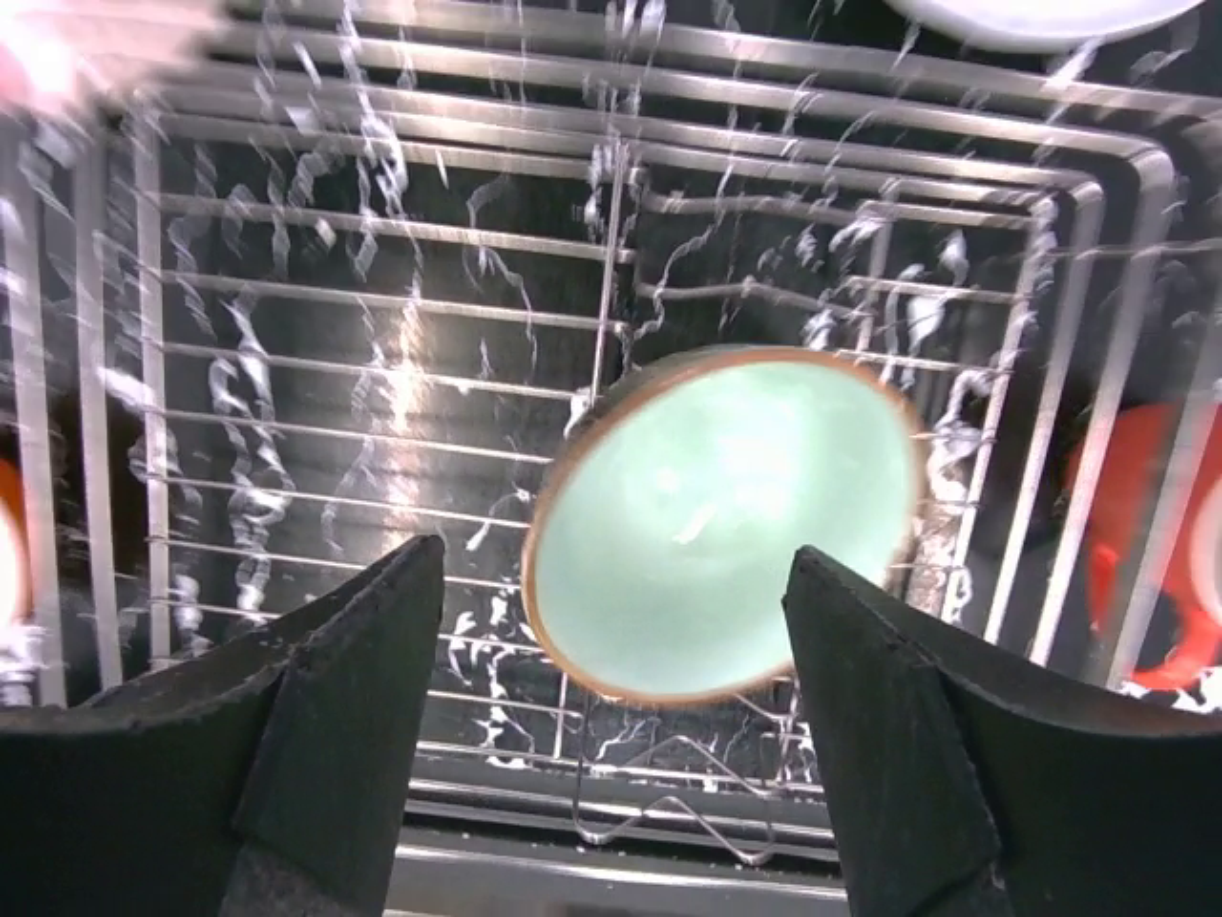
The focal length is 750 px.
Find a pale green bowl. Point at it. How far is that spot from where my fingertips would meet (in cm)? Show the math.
Where the fingertips would meet: pixel (609, 564), depth ≈ 14.9 cm
Pale green bowl: pixel (722, 459), depth ≈ 22.7 cm
Ahead = object depth − fingertip depth = 22.7 − 14.9 = 7.8 cm
Right of the fingertips ≈ 3.3 cm
Down from the fingertips ≈ -2.2 cm
Distance = √(ahead² + right² + down²) = √(7.8² + 3.3² + (-2.2)²) = 8.8 cm
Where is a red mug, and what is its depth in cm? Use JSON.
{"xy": [1142, 428], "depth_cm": 31.6}
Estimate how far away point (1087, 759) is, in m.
0.054
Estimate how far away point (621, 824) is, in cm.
39.6
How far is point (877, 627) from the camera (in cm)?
9.9
